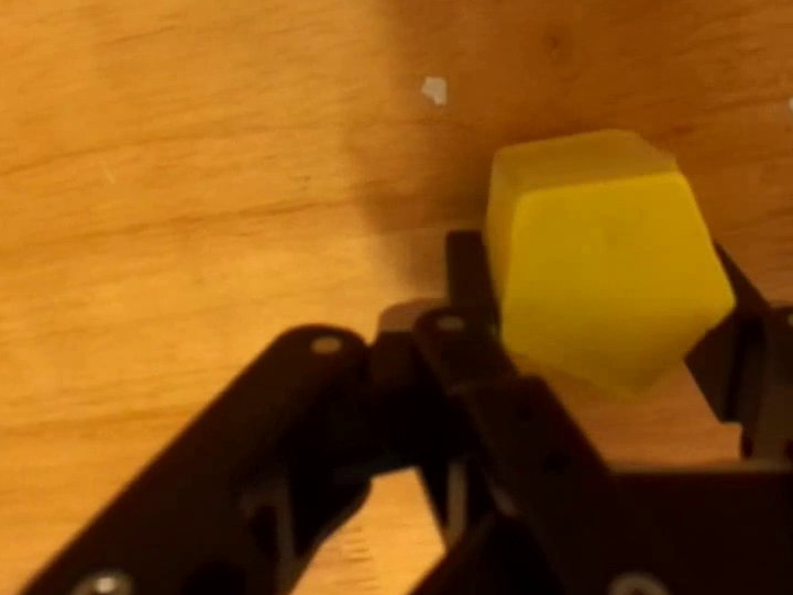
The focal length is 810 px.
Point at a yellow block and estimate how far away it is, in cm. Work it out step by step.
Pixel: (615, 270)
Opposite edges: (492, 282), (713, 245)
Size in the image = sqrt((713 - 492)^2 + (282 - 245)^2) = 224 px
Actual size: about 3.7 cm
Distance from the camera = focal length * actual size / size in the image = 810 * 3.7 / 224 = 13.4 cm
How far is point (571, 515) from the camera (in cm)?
7.7
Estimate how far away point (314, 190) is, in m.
0.183
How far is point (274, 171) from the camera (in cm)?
18.3
